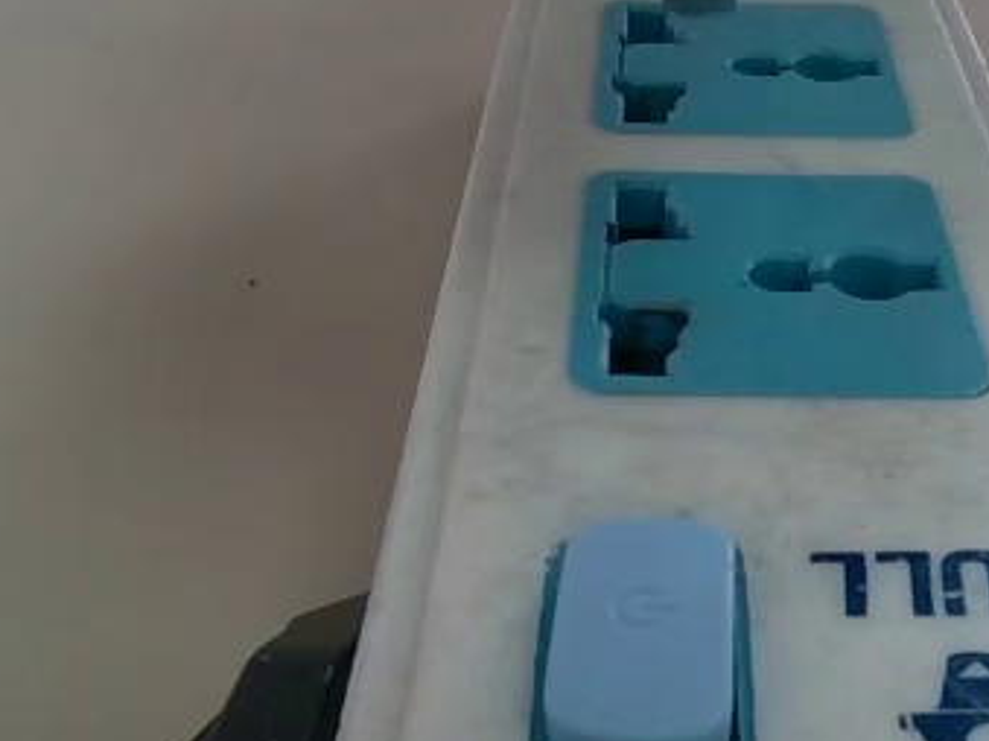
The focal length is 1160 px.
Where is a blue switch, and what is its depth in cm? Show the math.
Location: (640, 672)
Endpoints: (547, 657), (742, 657)
Span in pixels = 742 - 547 = 195 px
Actual span ≈ 1.1 cm
Depth = focal length * actual span / span in pixels = 1160 * 1.1 / 195 = 6.5 cm
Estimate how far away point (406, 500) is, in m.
0.081
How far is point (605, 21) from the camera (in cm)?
13.3
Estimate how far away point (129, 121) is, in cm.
18.1
